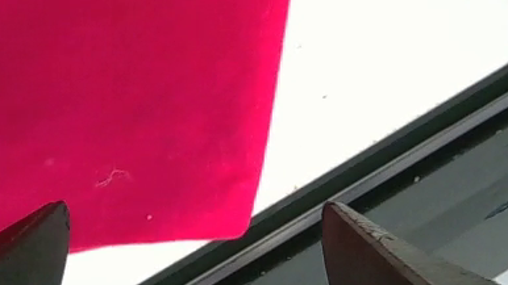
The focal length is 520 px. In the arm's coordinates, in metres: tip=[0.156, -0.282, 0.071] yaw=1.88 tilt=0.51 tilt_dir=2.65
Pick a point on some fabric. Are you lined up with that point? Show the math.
Fabric: at (28, 20)
Where the gripper would land: (134, 138)
Offset right in the picture ~ -0.031 m
Offset up in the picture ~ 0.049 m
Picture right, in the arm's axes = (cos(yaw), sin(yaw)) = (cos(1.88), sin(1.88)) = (-0.304, 0.953)
Picture up, in the arm's axes = (-sin(yaw), cos(yaw)) = (-0.953, -0.304)
Move = offset right * picture right + offset up * picture up = -0.031 * (-0.304, 0.953) + 0.049 * (-0.953, -0.304) = (-0.037, -0.044) m
Target = tip + move = (0.156, -0.282) + (-0.037, -0.044) = (0.119, -0.326) m
Distance to move = sqrt((-0.037)**2 + (-0.044)**2) = 0.057 m
Lined up (within 0.02 m)? 0.057 >= 0.02, so no
